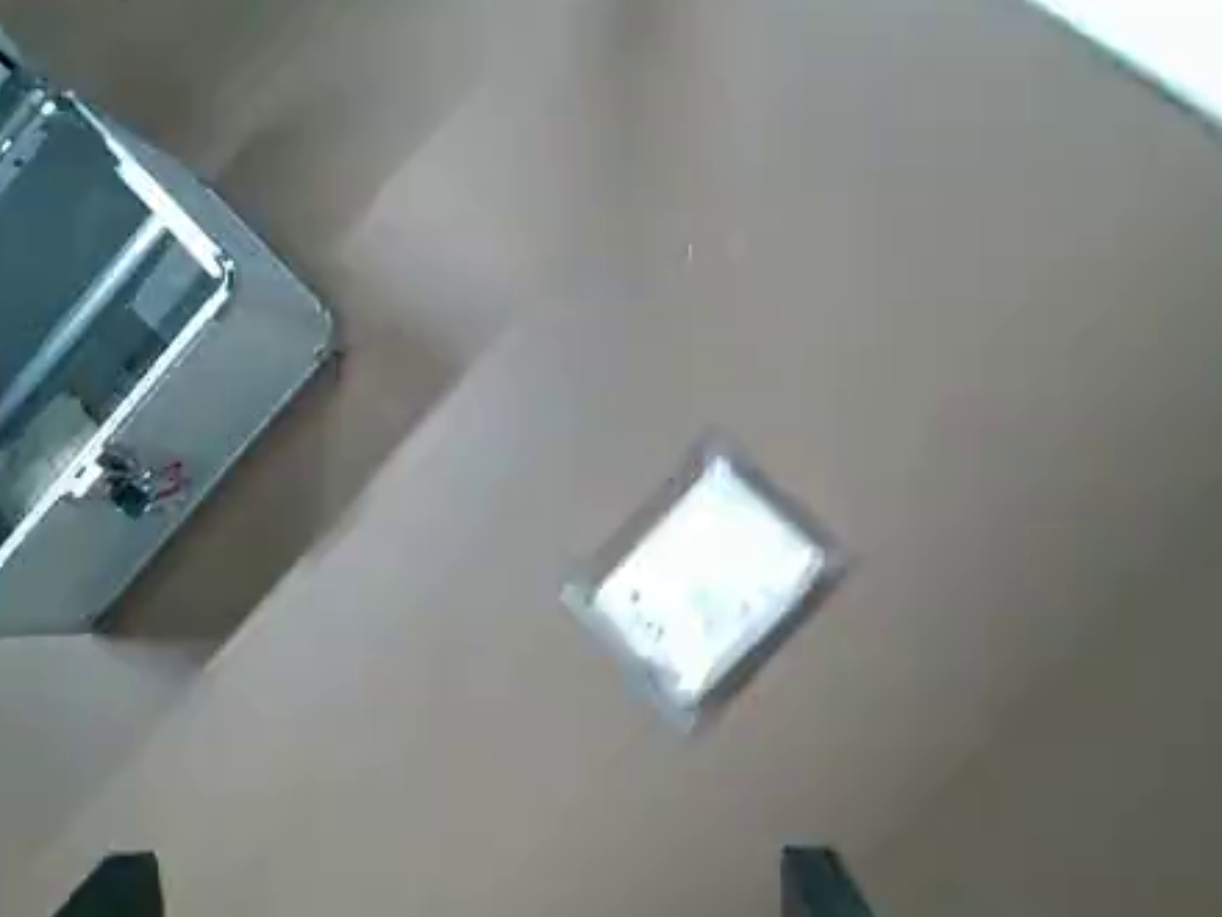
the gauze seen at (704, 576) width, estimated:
11.3 centimetres.
